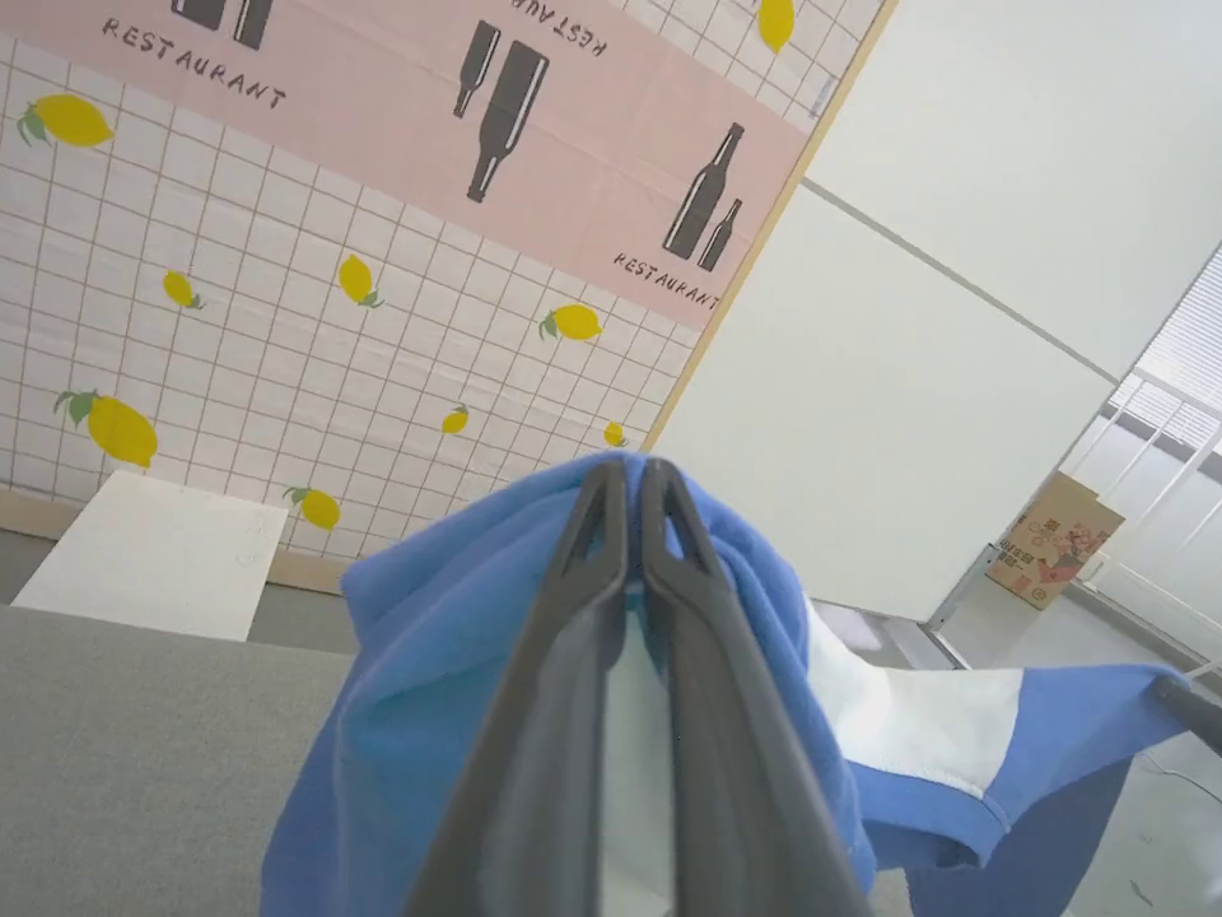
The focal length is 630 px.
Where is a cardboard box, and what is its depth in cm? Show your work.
Location: (1050, 541)
Opposite edges: (1013, 594), (1093, 491)
Span in pixels = √((1093 - 1013)² + (594 - 491)²) = 130 px
True span ≈ 55.5 cm
Depth = focal length × true span / span in pixels = 630 × 55.5 / 130 = 269.0 cm
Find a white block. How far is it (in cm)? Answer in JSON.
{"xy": [154, 554], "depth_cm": 73.0}
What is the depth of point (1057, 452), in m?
1.576
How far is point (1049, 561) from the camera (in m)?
2.684
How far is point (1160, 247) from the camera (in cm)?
133.5
